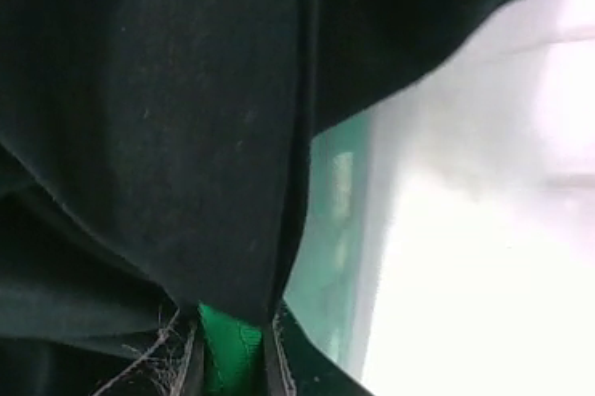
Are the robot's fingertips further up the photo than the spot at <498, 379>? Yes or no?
Yes.
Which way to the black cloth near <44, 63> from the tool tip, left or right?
left
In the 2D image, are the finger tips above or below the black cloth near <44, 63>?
Below.
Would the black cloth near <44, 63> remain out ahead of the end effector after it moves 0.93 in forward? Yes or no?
Yes.
